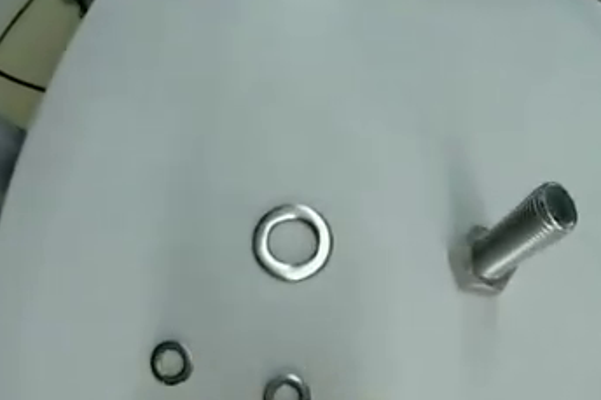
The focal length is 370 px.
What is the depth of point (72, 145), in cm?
19.3
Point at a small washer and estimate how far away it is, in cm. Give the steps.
Position in the image: (289, 381)
Endpoints: (262, 397), (310, 397)
Span in the image = 310 - 262 = 48 px
Real span ≈ 1.9 cm
Distance = focal length * real span / span in the image = 370 * 1.9 / 48 = 14.6 cm
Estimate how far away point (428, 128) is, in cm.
18.1
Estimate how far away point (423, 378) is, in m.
0.140
